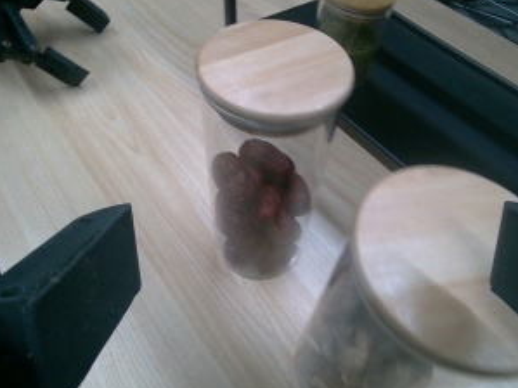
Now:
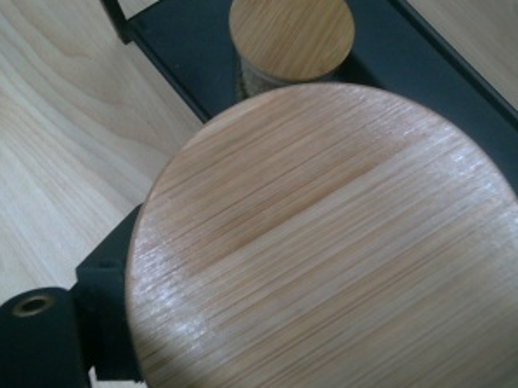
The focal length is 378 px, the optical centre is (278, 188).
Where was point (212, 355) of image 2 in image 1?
out of view
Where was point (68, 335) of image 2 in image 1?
on the gripper
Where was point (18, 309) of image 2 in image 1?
on the gripper
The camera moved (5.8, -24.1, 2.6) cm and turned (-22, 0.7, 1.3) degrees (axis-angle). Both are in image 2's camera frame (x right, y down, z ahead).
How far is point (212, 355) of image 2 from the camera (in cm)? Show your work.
Same point in image 1: out of view, so can't triangulate
Estimated depth ≈ 6.5 cm
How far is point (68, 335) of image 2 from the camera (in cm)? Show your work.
Same point in image 1: it moves with the camera, so can't triangulate
Estimated depth ≈ 5.8 cm
